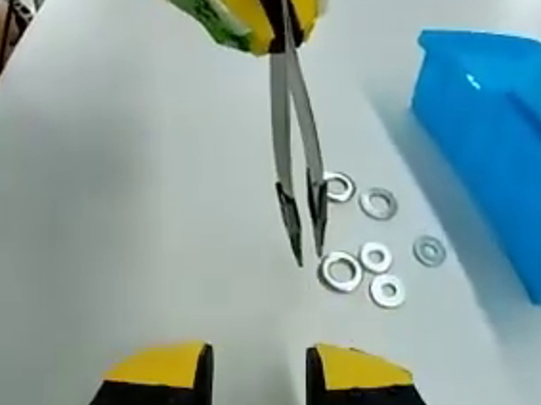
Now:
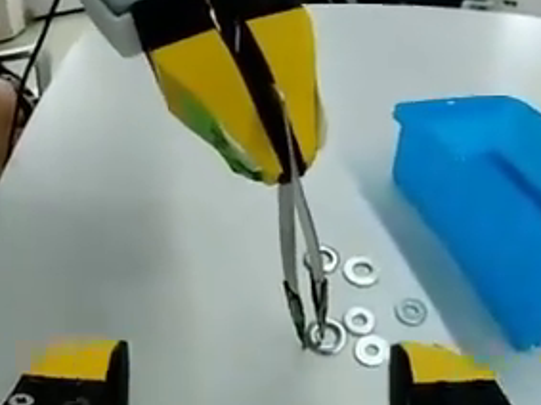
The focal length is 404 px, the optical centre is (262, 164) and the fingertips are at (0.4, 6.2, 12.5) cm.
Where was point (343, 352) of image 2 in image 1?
[357, 290]
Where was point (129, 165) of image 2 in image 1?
[121, 72]
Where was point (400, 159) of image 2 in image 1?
[420, 88]
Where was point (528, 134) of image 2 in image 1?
out of view
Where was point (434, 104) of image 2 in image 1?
[461, 35]
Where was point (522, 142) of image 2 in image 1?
out of view
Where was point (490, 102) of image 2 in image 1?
[517, 43]
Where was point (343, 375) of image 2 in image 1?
[358, 315]
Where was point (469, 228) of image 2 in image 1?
[494, 169]
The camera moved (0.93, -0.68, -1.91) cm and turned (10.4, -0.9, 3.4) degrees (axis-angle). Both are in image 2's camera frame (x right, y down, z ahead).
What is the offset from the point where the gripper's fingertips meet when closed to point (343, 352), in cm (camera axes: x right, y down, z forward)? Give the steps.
Match in image 1: (357, 290)
Lens distortion: large, but it mostly cancels out here
With the camera's turn undone = (357, 290) rotated by (-10.4, 0.9, -3.4) degrees = (382, 370)
Shift in x = 382 - 343 = 39 px
Pixels from centre = 382 - 262 = 120 px
Depth = (focal length * move right - pixels from centre * move ahead) / shift = (404 * 0.93 - 120 * (-1.91)) / 39 = (375.72 - (-229.2)) / 39 = 604.92 / 39 = 15.5 cm
Right of the camera: about 3.4 cm
Down from the camera: about 7.9 cm
From the fingertips = (right, down, depth) - fingertips = (3.4, 7.9, 15.5) - (0.4, 6.2, 12.5) = (3.0, 1.7, 3.0) cm
Between the fingers? no
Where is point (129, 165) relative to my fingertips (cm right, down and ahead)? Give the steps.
Match in image 1: (121, 72)
Lens distortion: small
With the camera's turn undone = (121, 72) rotated by (-10.4, 0.9, -3.4) degrees = (128, 155)
Shift in y = 155 - 165 = -10 px
Pixels from centre = 155 - 164 = -9 px
Depth = (focal length * move down - pixels from centre * move ahead) / shift = (404 * (-0.68) - (-9) * (-1.91)) / (-10) = (-274.72 - 17.19) / (-10) = -291.91 / (-10) = 29.2 cm
Right of the camera: about -10.0 cm
Down from the camera: about 0.1 cm
From the fingertips = (right, down, depth) - fingertips = (-10.0, 0.1, 29.2) - (0.4, 6.2, 12.5) = (-10.4, -6.1, 16.7) cm
Between the fingers? no
